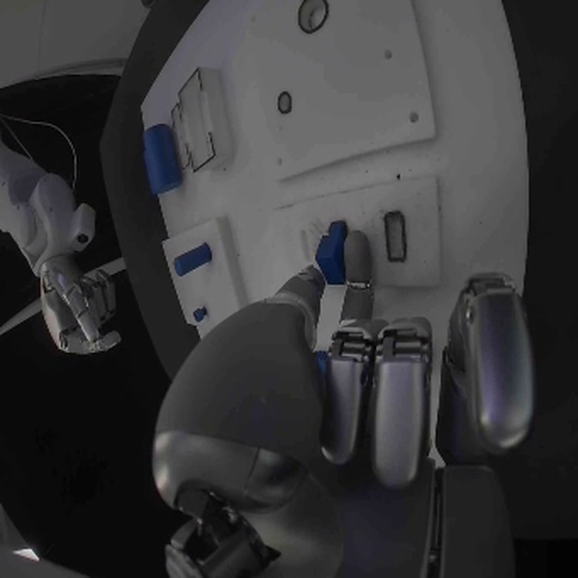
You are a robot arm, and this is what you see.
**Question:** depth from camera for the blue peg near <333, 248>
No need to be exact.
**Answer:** 13 centimetres

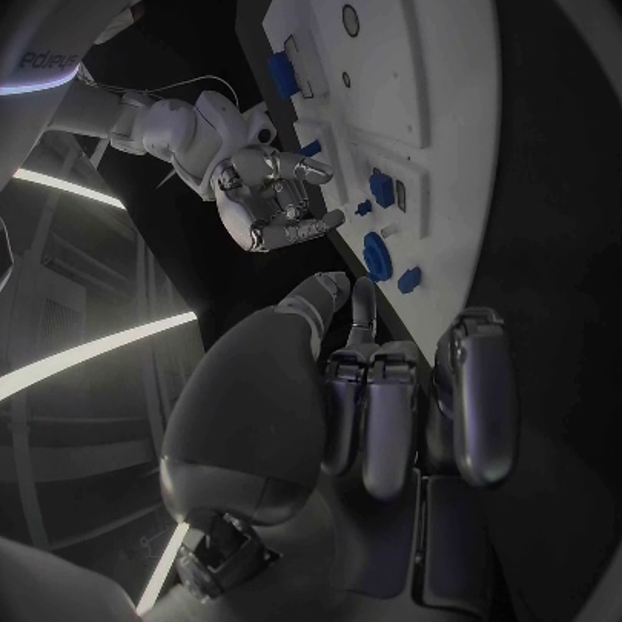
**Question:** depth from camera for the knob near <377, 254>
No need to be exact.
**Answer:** 27 centimetres

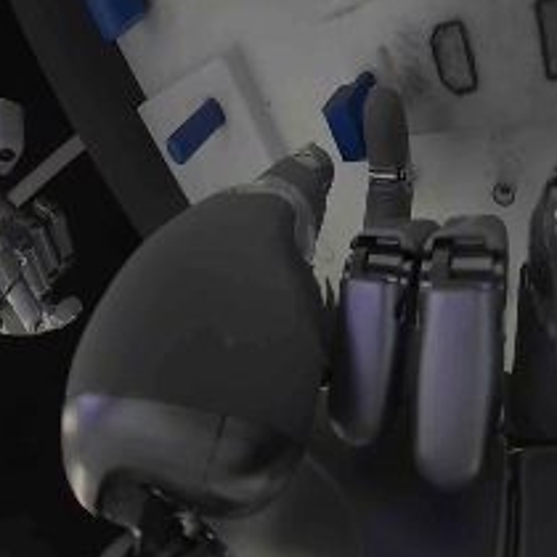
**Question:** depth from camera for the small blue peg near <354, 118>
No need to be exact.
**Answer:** 13 centimetres

